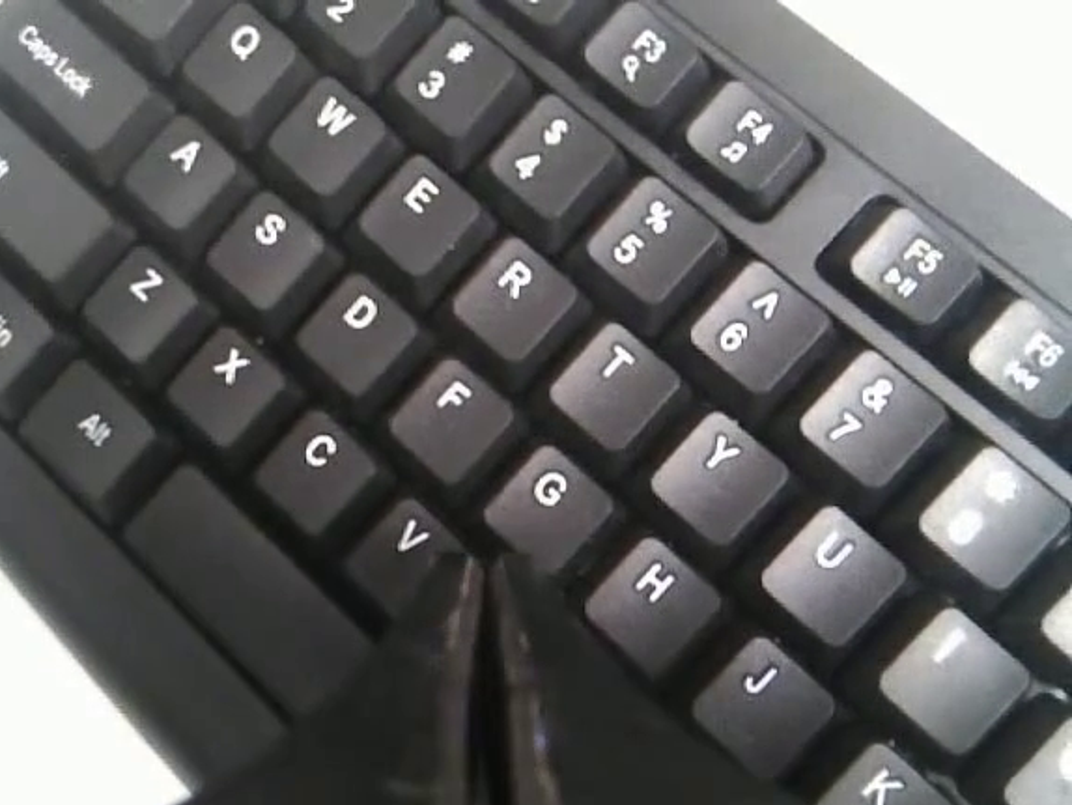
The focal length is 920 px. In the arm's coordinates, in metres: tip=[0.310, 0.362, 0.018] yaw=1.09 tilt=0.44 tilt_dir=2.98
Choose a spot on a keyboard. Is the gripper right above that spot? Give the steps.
Keyboard: at (281, 303)
Going straight down, the gripper lands at: (492, 655)
Offset right in the picture ≈ -0.034 m
Offset up in the picture ≈ 0.050 m
Picture right, in the arm's axes = (cos(yaw), sin(yaw)) = (cos(1.09), sin(1.09)) = (0.462, 0.887)
Picture up, in the arm's axes = (-sin(yaw), cos(yaw)) = (-0.887, 0.462)
Move = offset right × picture right + offset up × picture up = -0.034 × (0.462, 0.887) + 0.050 × (-0.887, 0.462) = (-0.060, -0.007) m
Goal = tip + move = (0.310, 0.362) + (-0.060, -0.007) = (0.250, 0.355) m
Distance to move = √((-0.060)² + (-0.007)²) = 0.060 m
Lined up (within 0.02 m)? 0.060 ≥ 0.02, so no
